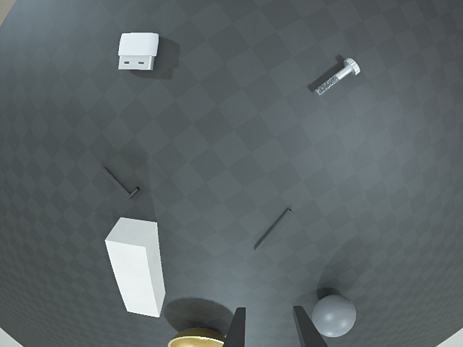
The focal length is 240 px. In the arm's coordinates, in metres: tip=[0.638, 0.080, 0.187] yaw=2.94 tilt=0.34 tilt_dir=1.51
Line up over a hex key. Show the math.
Hex key: pixel (119, 185)
Spot straight below the gripper: (255, 202)
Error right in the picture ~ -0.124 m
Error up in the picture ~ 0.022 m
Picture right, in the arm's axes = (cos(yaw), sin(yaw)) = (cos(2.94), sin(2.94)) = (-0.980, 0.200)
Picture up, in the arm's axes = (-sin(yaw), cos(yaw)) = (-0.200, -0.980)
Move = error right * picture right + error up * picture up = -0.124 * (-0.980, 0.200) + 0.022 * (-0.200, -0.980) = (0.117, -0.046) m
Target = tip + move = (0.638, 0.080) + (0.117, -0.046) = (0.755, 0.034) m
Distance to move = sqrt(0.117**2 + (-0.046)**2) = 0.126 m
Lined up to begin with (within 0.02 m)? 0.126 >= 0.02, so no
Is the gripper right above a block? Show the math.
Block: pixel (137, 265)
Spot straight below the gripper: (255, 202)
Error right in the picture ~ -0.110 m
Error up in the picture ~ -0.043 m
Picture right, in the arm's axes = (cos(yaw), sin(yaw)) = (cos(2.94), sin(2.94)) = (-0.980, 0.200)
Picture up, in the arm's axes = (-sin(yaw), cos(yaw)) = (-0.200, -0.980)
Move = error right * picture right + error up * picture up = -0.110 * (-0.980, 0.200) + (-0.043) * (-0.200, -0.980) = (0.116, 0.020) m
Target = tip + move = (0.638, 0.080) + (0.116, 0.020) = (0.754, 0.100) m
Distance to move = sqrt(0.116**2 + 0.020**2) = 0.118 m
Lined up (within 0.02 m)? 0.118 >= 0.02, so no
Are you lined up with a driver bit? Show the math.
Driver bit: pixel (272, 229)
Spot straight below the gripper: (255, 202)
Error right in the picture ~ 0.017 m
Error up in the picture ~ -0.028 m
Picture right, in the arm's axes = (cos(yaw), sin(yaw)) = (cos(2.94), sin(2.94)) = (-0.980, 0.200)
Picture up, in the arm's axes = (-sin(yaw), cos(yaw)) = (-0.200, -0.980)
Move = error right * picture right + error up * picture up = 0.017 * (-0.980, 0.200) + (-0.028) * (-0.200, -0.980) = (-0.011, 0.031) m
Target = tip + move = (0.638, 0.080) + (-0.011, 0.031) = (0.627, 0.111) m
Distance to move = sqrt((-0.011)**2 + 0.031**2) = 0.033 m
Lined up (within 0.02 m)? 0.033 >= 0.02, so no
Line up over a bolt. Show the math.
Bolt: pixel (337, 76)
Spot straight below the gripper: (255, 202)
Error right in the picture ~ 0.060 m
Error up in the picture ~ 0.111 m
Picture right, in the arm's axes = (cos(yaw), sin(yaw)) = (cos(2.94), sin(2.94)) = (-0.980, 0.200)
Picture up, in the arm's axes = (-sin(yaw), cos(yaw)) = (-0.200, -0.980)
Move = error right * picture right + error up * picture up = 0.060 * (-0.980, 0.200) + 0.111 * (-0.200, -0.980) = (-0.081, -0.097) m
Target = tip + move = (0.638, 0.080) + (-0.081, -0.097) = (0.557, -0.017) m
Distance to move = sqrt((-0.081)**2 + (-0.097)**2) = 0.126 m
Lined up to begin with (within 0.02 m)? 0.126 >= 0.02, so no
